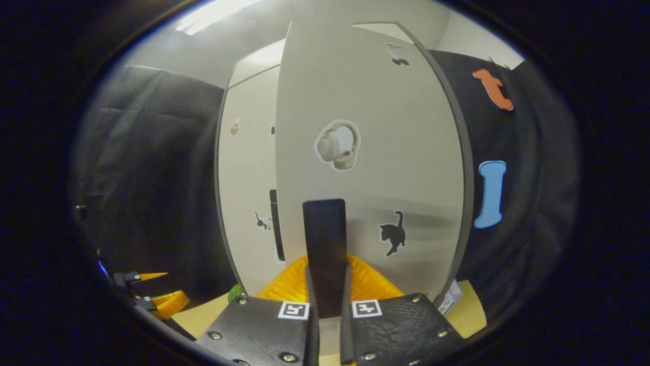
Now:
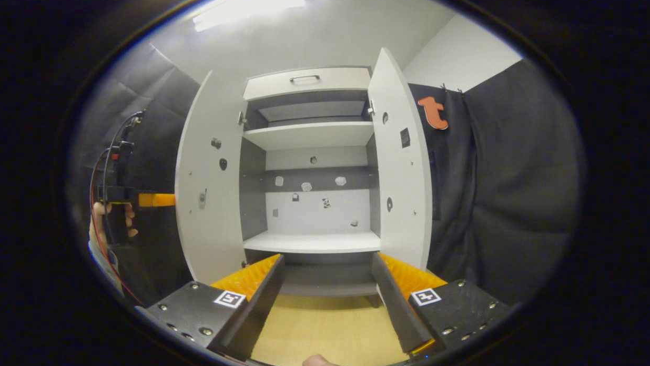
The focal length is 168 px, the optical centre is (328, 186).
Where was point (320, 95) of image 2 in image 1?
hidden
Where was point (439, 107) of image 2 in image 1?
[498, 83]
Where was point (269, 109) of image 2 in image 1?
hidden
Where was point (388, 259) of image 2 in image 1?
moved
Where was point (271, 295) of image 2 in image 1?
on the gripper
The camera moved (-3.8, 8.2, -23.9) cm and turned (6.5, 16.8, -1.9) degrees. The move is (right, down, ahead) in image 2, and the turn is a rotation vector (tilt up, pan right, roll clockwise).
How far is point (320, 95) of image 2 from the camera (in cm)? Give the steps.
In image 1: hidden, so can't triangulate
Depth by eye ≈ 56.8 cm
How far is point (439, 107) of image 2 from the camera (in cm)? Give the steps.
In image 1: (498, 83)
Lens distortion: too large to triangulate
Depth by eye ≈ 78.2 cm
